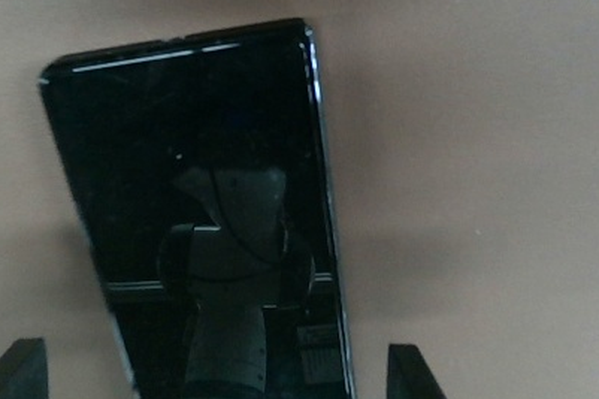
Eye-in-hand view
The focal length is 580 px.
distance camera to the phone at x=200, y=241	16 cm
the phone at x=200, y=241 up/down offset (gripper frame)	up by 3 cm
